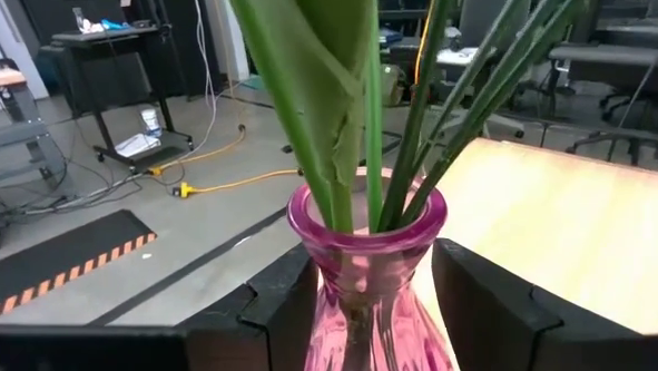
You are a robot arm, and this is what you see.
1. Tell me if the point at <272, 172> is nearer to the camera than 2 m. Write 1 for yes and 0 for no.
0
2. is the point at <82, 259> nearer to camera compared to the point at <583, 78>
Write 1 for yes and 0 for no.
0
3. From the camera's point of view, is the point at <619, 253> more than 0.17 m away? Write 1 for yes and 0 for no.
1
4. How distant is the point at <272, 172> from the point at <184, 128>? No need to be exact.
1.5 m
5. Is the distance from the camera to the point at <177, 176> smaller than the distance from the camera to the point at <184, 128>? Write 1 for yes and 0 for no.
1
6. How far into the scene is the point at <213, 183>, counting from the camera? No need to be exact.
2.7 m
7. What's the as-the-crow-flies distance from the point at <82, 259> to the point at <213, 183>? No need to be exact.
0.9 m
